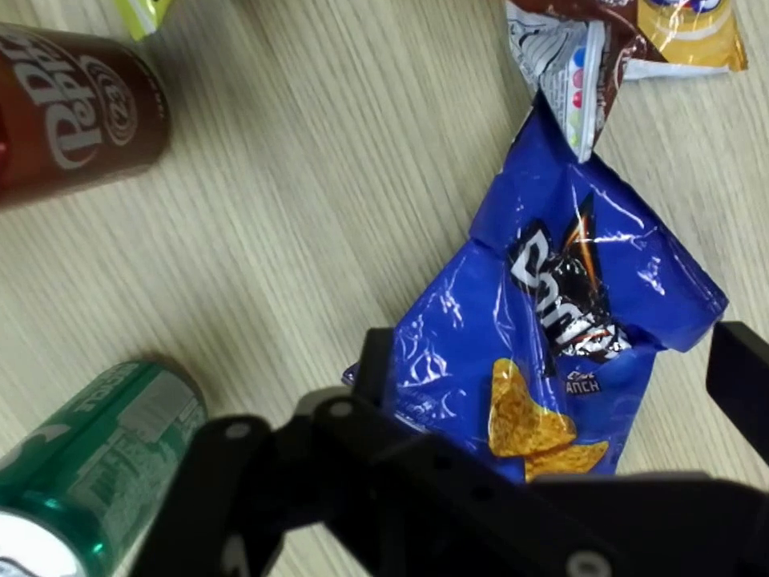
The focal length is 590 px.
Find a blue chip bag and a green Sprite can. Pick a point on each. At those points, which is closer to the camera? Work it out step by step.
Blue chip bag: at (574, 291), depth ≈ 20.9 cm
Green Sprite can: at (47, 519), depth ≈ 18.1 cm
Depths: 18.1 < 20.9
Answer: green Sprite can
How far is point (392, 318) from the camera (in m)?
0.27
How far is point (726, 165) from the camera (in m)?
0.25
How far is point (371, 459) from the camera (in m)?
0.10
